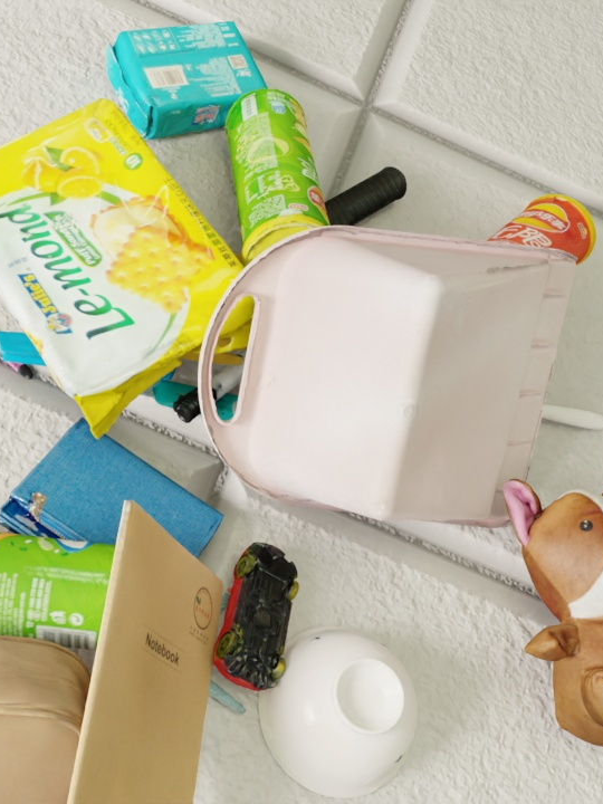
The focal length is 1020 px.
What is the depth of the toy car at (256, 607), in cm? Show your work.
Opposite edges: (269, 544), (244, 688)
Actual size across the view ≈ 10.3 cm
Apparent size = √((269 − 244)² + (688 − 544)²) = 146 px
Depth = focal length × actual size ÷ apparent size = 1020 × 10.3 ÷ 146 = 72.0 cm
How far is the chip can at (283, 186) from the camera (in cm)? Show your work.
Opposite edges: (252, 91), (285, 238)
Actual size across the view ≈ 12.1 cm
Apparent size = √((285 − 252)² + (238 − 91)²) = 151 px
Depth = focal length × actual size ÷ apparent size = 1020 × 12.1 ÷ 151 = 81.7 cm
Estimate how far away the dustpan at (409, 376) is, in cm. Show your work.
Opposite edges: (199, 376), (550, 376)
Actual size across the view ≈ 25.8 cm
Apparent size = 550 − 199 = 351 px
Depth = focal length × actual size ÷ apparent size = 1020 × 25.8 ÷ 351 = 75.0 cm
